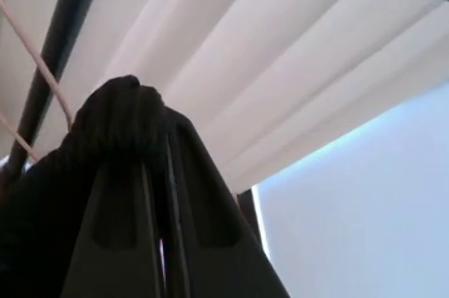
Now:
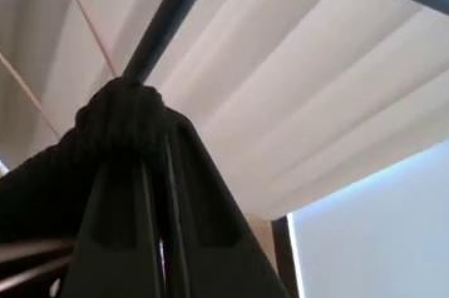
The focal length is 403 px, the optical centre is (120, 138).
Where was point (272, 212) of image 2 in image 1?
[239, 185]
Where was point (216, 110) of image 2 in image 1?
[172, 90]
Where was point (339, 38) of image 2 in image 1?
[290, 6]
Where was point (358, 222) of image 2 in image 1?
[320, 190]
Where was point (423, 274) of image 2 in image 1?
[384, 237]
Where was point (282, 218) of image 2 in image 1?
[247, 191]
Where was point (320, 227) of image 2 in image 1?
[285, 198]
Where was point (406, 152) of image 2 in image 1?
[363, 117]
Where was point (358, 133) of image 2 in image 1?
[315, 102]
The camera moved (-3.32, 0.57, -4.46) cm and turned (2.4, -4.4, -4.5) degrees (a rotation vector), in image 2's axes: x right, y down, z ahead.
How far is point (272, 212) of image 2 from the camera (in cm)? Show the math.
Match in image 1: (239, 185)
Lens distortion: small
Without the rotation = (239, 185) rotated by (-2.4, 4.4, 4.5) degrees = (269, 214)
Parallax in x = 269 - 272 = -3 px, too small to triangulate
Depth by eye ≈ 156.7 cm
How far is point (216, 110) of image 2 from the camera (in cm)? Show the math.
Match in image 1: (172, 90)
Lens distortion: small
Without the rotation = (172, 90) rotated by (-2.4, 4.4, 4.5) degrees = (207, 112)
Parallax in x = 207 - 216 = -9 px, too small to triangulate
Depth by eye ≈ 103.9 cm
